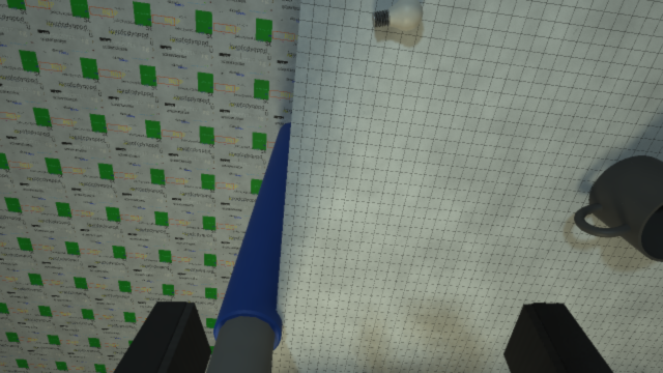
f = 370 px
- From where this photo was taken, how far away is the bulb at (x=400, y=16)?
- Approximately 12.4 inches.
- Estimate the camera's range to the mug at (x=629, y=204).
- Approximately 14.6 inches.
- Distance of pixel (x=413, y=255) from the lens?
- Approximately 18.1 inches.
- Can you tell me which is farther away, pixel (x=615, y=213) or pixel (x=219, y=172)?
- Pixel (x=219, y=172).
- Who's closer to the camera, pixel (x=416, y=161) or pixel (x=264, y=134)?
- Pixel (x=416, y=161).
